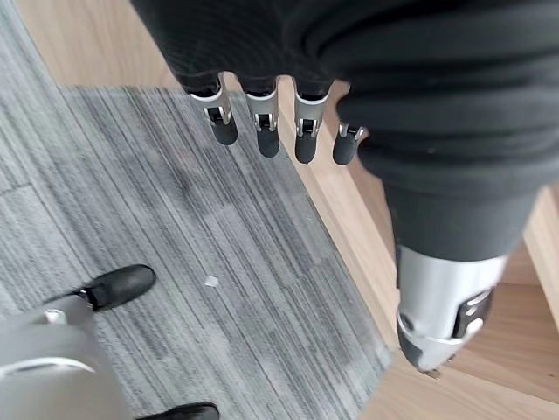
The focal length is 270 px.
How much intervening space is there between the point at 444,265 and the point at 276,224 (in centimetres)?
63.2

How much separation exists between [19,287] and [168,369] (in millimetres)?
297

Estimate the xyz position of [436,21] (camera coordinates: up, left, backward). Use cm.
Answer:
(3.0, -2.2, -4.1)

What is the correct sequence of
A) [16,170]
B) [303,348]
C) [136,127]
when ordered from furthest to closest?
1. [303,348]
2. [136,127]
3. [16,170]

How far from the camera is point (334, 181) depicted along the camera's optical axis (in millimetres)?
709

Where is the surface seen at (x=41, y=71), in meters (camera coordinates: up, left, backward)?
(0.285, 0.455, -0.509)

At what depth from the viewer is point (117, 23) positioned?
0.385 meters

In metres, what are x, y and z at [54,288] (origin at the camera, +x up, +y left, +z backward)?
(-0.113, 0.409, -0.487)

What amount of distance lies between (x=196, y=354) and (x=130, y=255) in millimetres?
247

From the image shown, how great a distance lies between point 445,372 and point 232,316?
1.657ft

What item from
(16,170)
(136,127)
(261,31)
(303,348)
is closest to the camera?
(261,31)

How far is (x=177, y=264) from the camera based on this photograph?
1.905 ft

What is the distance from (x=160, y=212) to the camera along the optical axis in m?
0.576

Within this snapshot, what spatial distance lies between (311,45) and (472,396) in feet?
2.402

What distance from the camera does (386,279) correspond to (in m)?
0.747

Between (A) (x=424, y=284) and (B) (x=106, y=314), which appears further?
(B) (x=106, y=314)

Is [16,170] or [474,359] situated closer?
[16,170]

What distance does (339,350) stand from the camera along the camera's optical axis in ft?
2.411

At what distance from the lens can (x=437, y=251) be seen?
6.3cm

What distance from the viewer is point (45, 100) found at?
1.668 ft

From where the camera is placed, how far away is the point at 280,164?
2.352 ft

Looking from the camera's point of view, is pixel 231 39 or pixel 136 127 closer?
pixel 231 39

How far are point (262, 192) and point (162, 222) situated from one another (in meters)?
0.241
